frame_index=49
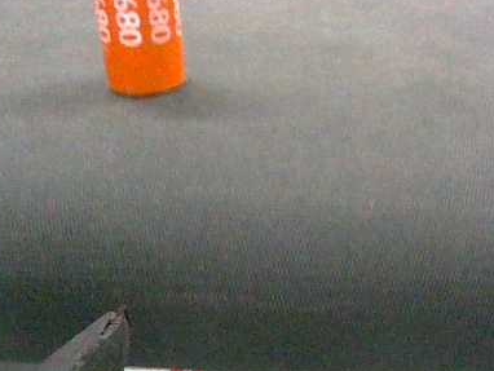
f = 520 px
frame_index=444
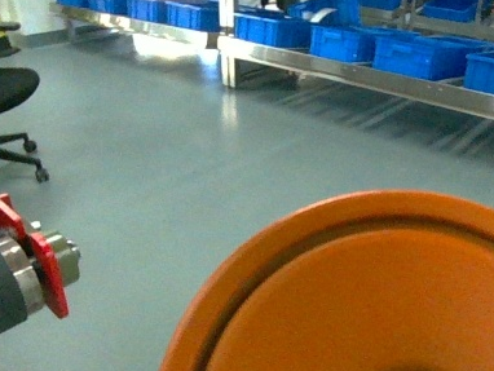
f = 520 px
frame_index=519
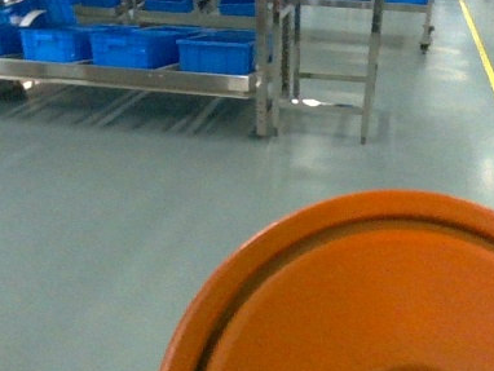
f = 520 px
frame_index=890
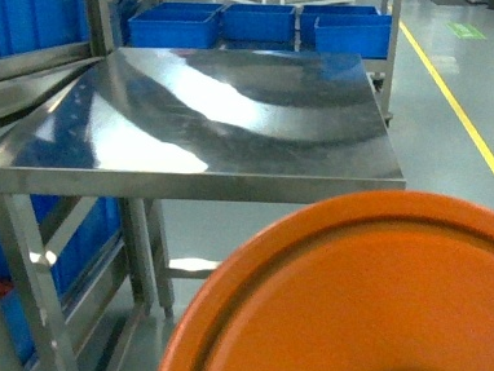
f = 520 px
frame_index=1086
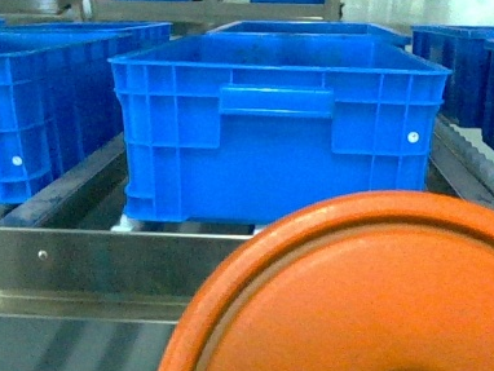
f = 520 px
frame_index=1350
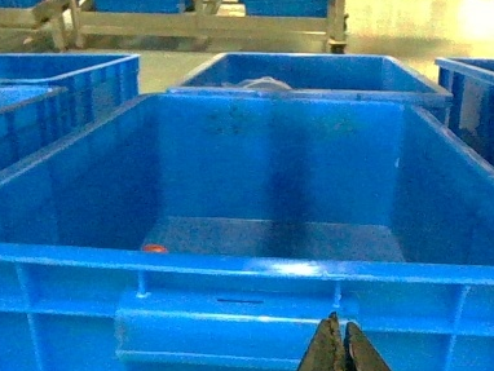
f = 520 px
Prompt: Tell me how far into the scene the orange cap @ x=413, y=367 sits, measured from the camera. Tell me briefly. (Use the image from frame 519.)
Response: 82 mm.

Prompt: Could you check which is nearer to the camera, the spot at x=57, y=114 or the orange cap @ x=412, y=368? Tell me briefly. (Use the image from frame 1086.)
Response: It looks like the orange cap @ x=412, y=368 is nearer.

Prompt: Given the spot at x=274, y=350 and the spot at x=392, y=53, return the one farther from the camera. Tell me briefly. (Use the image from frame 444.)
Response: The spot at x=392, y=53 sits farther back.

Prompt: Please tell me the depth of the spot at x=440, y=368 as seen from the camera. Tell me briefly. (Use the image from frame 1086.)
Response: Roughly 116 mm from the viewpoint.

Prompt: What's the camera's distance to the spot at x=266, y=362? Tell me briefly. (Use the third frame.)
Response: I'd say 84 mm.

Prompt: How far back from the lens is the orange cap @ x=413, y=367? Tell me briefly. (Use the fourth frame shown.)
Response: Estimated at 84 mm.

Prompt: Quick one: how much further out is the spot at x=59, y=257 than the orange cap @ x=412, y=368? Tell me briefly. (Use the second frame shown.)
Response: Just about 453 mm.

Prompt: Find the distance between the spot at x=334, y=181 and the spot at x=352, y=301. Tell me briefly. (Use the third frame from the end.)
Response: Around 554 mm, point to point.

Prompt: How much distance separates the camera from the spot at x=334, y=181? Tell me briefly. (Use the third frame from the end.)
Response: Estimated at 631 mm.

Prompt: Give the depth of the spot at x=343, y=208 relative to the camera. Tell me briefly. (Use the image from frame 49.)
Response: Its depth is about 212 mm.

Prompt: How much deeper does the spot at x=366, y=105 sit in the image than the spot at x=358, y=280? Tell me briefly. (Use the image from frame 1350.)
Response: Estimated 387 mm.

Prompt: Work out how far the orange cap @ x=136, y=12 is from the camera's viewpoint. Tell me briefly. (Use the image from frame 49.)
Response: 285 mm or so.

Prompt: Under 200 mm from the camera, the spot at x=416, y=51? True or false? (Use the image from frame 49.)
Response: False.

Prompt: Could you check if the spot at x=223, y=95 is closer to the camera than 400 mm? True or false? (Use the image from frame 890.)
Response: False.

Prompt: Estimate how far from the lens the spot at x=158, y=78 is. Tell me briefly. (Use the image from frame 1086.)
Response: About 495 mm from the camera.

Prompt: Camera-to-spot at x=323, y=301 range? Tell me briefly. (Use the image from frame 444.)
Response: I'd estimate 96 mm.

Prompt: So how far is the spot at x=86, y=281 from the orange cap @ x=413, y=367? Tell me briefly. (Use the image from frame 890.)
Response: Approximately 1289 mm.

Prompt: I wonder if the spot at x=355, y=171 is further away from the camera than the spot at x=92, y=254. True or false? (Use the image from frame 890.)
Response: False.

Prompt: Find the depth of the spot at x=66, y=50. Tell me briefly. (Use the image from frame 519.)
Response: Its depth is about 2750 mm.

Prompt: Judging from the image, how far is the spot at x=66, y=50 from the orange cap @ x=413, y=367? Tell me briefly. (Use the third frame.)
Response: Estimated: 2923 mm.

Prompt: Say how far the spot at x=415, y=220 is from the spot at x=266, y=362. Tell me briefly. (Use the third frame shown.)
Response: Around 34 mm.

